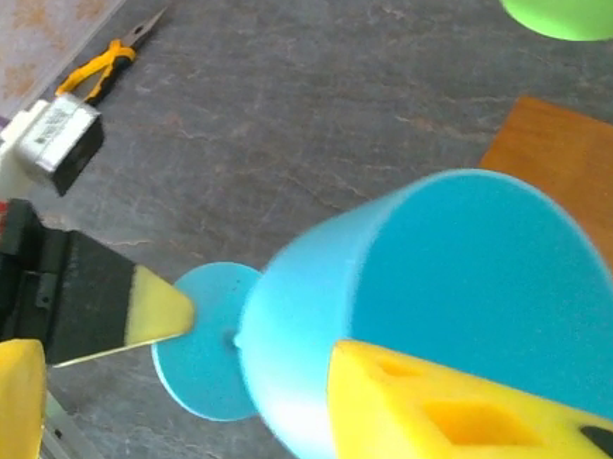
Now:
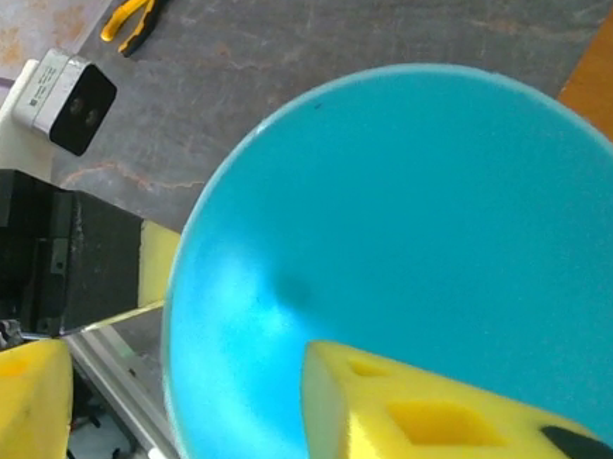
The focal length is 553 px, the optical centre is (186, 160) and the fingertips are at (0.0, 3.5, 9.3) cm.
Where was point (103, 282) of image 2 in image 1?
[93, 318]
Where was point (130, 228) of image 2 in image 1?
[123, 271]
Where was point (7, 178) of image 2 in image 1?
[20, 207]
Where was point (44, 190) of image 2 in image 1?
[36, 226]
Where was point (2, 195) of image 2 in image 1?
[13, 223]
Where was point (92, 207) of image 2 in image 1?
[88, 247]
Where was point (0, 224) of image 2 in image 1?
[8, 251]
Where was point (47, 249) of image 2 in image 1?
[34, 283]
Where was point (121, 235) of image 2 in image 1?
[114, 276]
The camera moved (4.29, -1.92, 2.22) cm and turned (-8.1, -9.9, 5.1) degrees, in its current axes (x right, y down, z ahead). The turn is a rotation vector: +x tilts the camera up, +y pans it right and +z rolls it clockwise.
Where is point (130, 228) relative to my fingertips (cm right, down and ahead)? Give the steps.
Match in image 1: (123, 271)
Lens distortion: small
Corrected for the turn = (123, 271) rotated by (8.1, 9.9, -5.1) degrees = (226, 192)
Shift in x = 226 - 130 = 96 px
Pixels from centre = 226 - 186 = 40 px
Depth = (focal length * move right - pixels from centre * move ahead) / shift = (553 * 4.29 - 40 * 2.22) / 96 = (2372.37 - 88.8) / 96 = 2283.57 / 96 = 23.8 cm
Right of the camera = (x - centre x) * depth / focal length = (130 - 186) * 23.8 / 553 = -2.4 cm
Down from the camera = (y - centre y) * depth / focal length = (228 - 160) * 23.8 / 553 = 2.9 cm
Offset = (right, down, depth) - fingertips = (-2.4, 2.9, 23.8) - (0.0, 3.5, 9.3) = (-2.4, -0.6, 14.5) cm
Is that point where the fingertips would close? no
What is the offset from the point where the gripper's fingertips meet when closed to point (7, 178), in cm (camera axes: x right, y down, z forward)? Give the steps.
Match in image 1: (20, 207)
Lens distortion: small
Corrected for the turn = (20, 207) rotated by (8.1, 9.9, -5.1) degrees = (122, 138)
Shift in x = 122 - 7 = 115 px
Pixels from centre = 122 - 186 = -64 px
Depth = (focal length * move right - pixels from centre * move ahead) / shift = (553 * 4.29 - (-64) * 2.22) / 115 = (2372.37 - (-142.08)) / 115 = 2514.45 / 115 = 21.9 cm
Right of the camera = (x - centre x) * depth / focal length = (7 - 186) * 21.9 / 553 = -7.1 cm
Down from the camera = (y - centre y) * depth / focal length = (178 - 160) * 21.9 / 553 = 0.7 cm
Offset = (right, down, depth) - fingertips = (-7.1, 0.7, 21.9) - (0.0, 3.5, 9.3) = (-7.1, -2.8, 12.6) cm
Is that point where the fingertips would close? no
